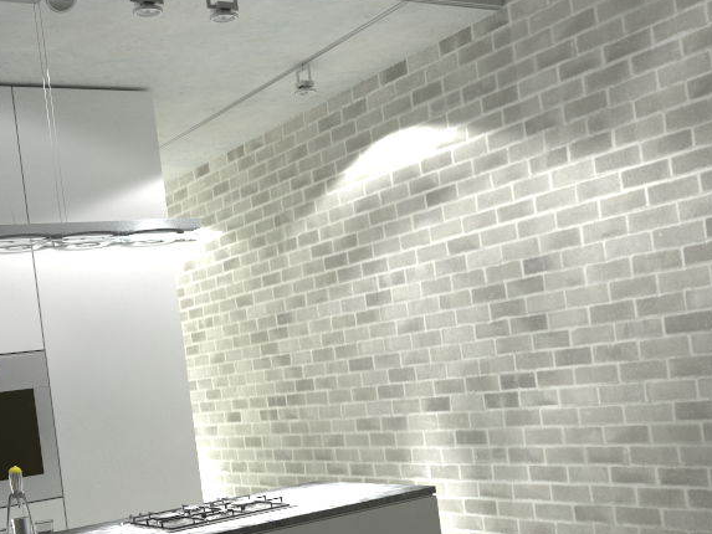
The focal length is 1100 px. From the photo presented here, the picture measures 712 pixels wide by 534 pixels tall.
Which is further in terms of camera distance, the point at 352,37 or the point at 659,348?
the point at 352,37

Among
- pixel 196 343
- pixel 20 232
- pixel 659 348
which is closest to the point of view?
pixel 20 232

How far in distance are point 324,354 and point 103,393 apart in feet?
5.32

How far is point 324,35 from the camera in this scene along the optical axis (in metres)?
5.22

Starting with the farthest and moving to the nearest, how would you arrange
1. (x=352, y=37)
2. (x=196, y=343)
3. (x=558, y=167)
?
(x=196, y=343), (x=352, y=37), (x=558, y=167)

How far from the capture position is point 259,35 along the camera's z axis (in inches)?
201

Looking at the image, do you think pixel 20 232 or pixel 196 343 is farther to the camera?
pixel 196 343

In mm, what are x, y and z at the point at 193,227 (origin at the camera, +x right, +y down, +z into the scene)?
(-639, -151, 4396)

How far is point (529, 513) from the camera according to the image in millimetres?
5121

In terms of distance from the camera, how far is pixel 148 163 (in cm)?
569

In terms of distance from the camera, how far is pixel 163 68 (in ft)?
17.9

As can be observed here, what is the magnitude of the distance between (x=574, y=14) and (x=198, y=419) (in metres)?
4.67

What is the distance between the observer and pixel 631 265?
14.8 ft

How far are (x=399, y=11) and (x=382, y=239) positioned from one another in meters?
1.43

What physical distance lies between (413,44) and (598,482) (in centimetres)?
233

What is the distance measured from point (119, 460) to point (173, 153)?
2.64 metres

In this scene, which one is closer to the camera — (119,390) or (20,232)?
(20,232)

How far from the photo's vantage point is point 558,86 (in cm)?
482

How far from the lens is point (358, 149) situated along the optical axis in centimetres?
619

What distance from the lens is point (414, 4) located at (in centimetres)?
492

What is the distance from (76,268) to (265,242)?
1.93 meters

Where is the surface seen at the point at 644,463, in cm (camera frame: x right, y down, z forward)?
(120, 82, 449)

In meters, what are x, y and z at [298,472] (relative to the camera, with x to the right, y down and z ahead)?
(-0.37, 1.32, 7.00)
